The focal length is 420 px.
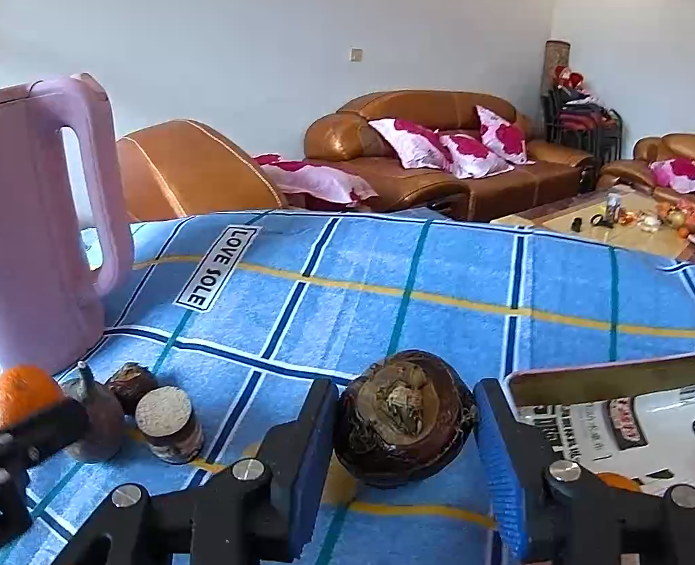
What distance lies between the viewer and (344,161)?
88.35 inches

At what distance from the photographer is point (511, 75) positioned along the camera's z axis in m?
3.321

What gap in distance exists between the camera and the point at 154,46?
172.4 cm

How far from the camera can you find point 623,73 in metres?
3.031

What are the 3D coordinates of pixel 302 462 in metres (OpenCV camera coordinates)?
(-0.011, 0.039, 0.085)

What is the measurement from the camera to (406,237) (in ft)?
1.093

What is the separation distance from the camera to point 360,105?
2.429 m

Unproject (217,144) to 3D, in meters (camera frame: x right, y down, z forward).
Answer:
(-0.377, -0.384, 1.103)

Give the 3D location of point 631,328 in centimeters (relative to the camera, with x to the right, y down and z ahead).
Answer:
(20.5, 3.5, 25.3)

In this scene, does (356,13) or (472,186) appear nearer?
(472,186)

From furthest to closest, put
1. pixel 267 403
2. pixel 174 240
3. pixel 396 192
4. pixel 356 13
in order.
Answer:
pixel 356 13 → pixel 396 192 → pixel 174 240 → pixel 267 403

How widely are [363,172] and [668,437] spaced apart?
1.927m

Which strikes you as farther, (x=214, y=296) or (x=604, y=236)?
(x=604, y=236)

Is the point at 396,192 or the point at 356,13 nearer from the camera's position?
the point at 396,192

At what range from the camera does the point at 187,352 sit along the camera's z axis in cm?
27.8

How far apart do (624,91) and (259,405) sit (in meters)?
4.357

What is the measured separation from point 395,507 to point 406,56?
9.899 ft

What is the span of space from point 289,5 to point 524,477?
259.5cm

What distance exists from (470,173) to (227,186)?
162.8cm

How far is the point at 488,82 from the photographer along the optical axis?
318.6 cm

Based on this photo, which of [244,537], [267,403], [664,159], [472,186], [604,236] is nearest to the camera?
[244,537]

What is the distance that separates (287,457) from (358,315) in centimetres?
20.7

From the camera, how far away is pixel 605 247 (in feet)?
0.962
